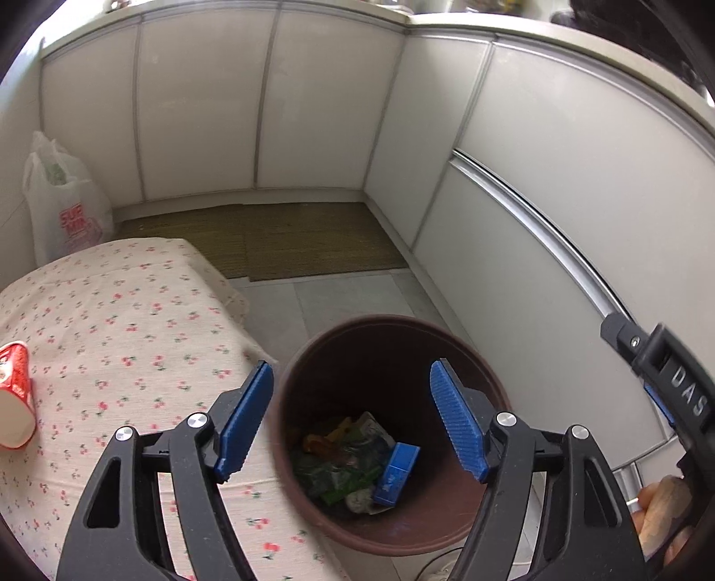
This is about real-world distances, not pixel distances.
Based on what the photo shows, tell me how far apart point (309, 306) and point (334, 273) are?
5.54 inches

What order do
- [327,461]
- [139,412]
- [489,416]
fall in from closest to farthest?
[489,416] < [139,412] < [327,461]

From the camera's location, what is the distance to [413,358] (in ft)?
1.119

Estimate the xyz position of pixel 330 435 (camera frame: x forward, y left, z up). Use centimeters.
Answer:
(44.4, 3.9, -24.8)

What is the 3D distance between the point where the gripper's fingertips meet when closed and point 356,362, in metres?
0.210

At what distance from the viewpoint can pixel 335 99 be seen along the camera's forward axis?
692 millimetres

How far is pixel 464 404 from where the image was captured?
0.269 ft

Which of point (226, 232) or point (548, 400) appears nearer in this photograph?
point (548, 400)

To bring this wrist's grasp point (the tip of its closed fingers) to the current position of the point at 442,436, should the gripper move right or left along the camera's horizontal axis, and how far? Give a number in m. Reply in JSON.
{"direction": "right", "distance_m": 0.131}

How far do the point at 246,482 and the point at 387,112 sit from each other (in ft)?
3.186

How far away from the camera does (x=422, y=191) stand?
2.202ft

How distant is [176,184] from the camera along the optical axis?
70.7 centimetres

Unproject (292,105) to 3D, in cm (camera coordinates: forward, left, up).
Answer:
(66.5, 18.1, 56.6)

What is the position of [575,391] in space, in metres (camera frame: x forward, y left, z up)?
(0.325, -0.372, -0.159)

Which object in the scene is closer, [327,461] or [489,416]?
[489,416]

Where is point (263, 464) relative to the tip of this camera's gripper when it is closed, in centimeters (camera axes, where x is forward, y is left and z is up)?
(6.9, 7.8, -11.3)

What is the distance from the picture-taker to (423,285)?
0.795 metres

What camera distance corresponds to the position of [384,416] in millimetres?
448

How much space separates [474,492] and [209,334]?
346mm

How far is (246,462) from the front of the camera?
0.196 meters

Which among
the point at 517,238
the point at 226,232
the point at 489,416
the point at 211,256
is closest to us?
the point at 489,416

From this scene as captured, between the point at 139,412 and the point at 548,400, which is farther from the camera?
the point at 548,400

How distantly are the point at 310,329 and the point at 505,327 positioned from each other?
422mm

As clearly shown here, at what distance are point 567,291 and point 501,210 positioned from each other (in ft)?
0.659

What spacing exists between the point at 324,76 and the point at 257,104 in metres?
0.214

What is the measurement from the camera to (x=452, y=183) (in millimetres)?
564

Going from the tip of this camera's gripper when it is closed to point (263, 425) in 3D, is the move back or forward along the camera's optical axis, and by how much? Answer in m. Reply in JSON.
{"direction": "forward", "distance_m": 0.100}
